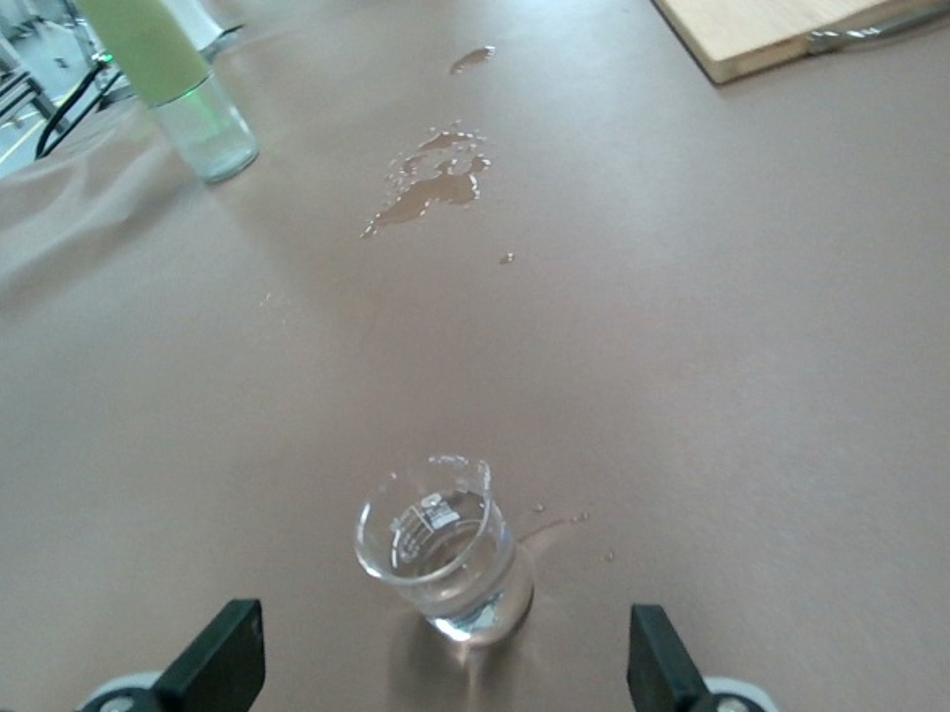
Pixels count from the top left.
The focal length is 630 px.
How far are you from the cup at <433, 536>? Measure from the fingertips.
3.1 inches
